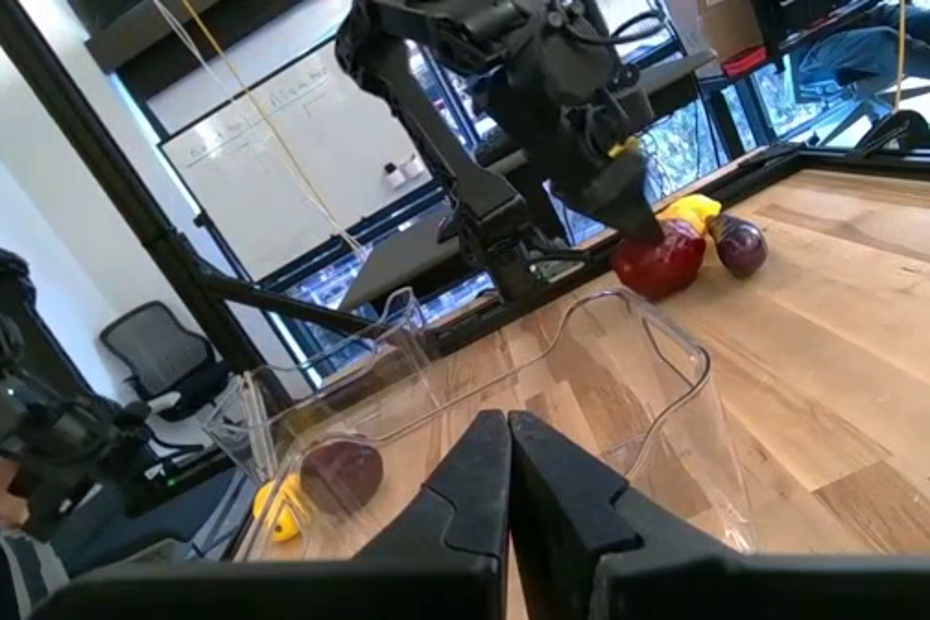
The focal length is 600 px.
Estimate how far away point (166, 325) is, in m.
3.52
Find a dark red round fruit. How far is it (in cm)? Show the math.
Position in the image: (342, 469)
Edge pixels: (301, 476), (381, 476)
Size in the image = 381 - 301 = 80 px
Real size ≈ 7.0 cm
Distance = focal length * real size / size in the image = 600 * 7.0 / 80 = 52.5 cm
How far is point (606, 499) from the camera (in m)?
0.07
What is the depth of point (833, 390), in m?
0.36
